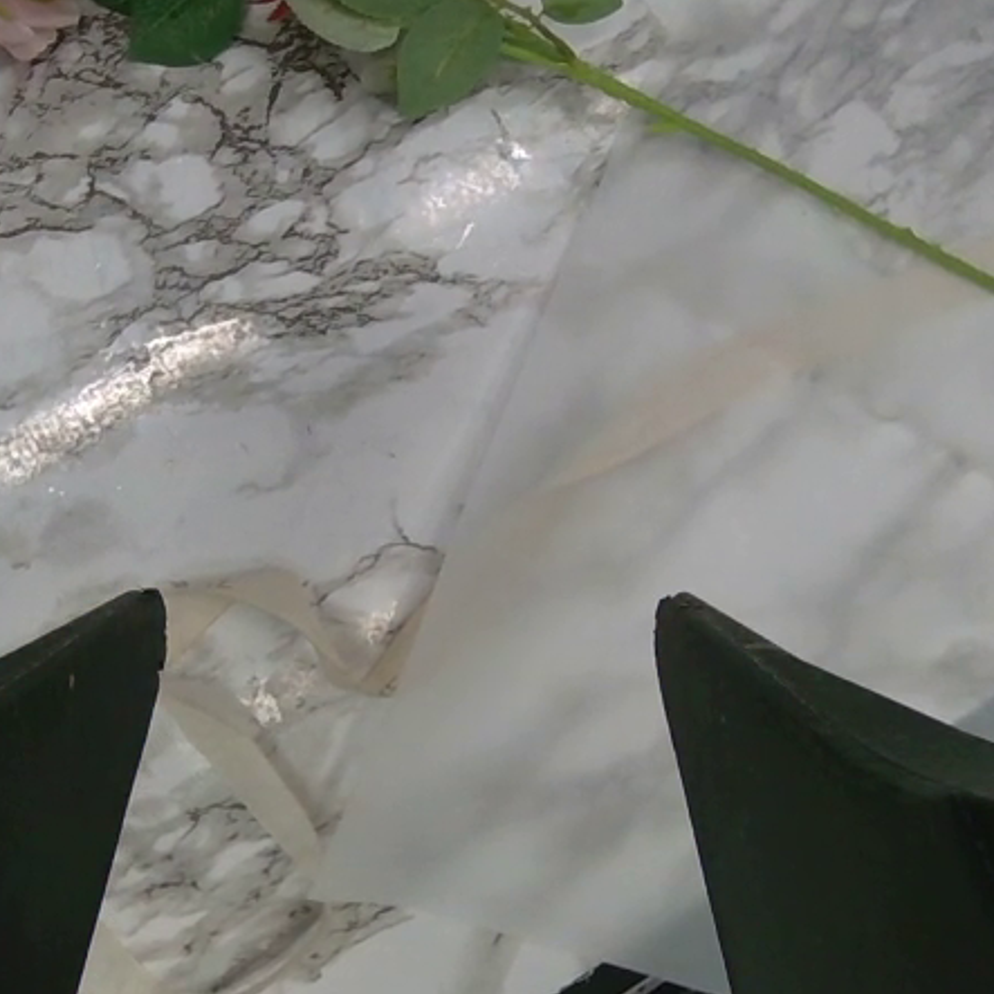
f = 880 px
Relative to the jaws, the side-to-side position of the white wrapping sheet located at (898, 470) is 21 centimeters to the right.
The straight-line distance between the gripper tips and the leaf located at (449, 48) is 21 centimeters.
Relative to the end effector, the green stem located at (568, 66) falls on the right.
Ignoring sideways offset, the green stem located at (568, 66) is ahead of the fingertips along the gripper's axis by 24 centimeters.
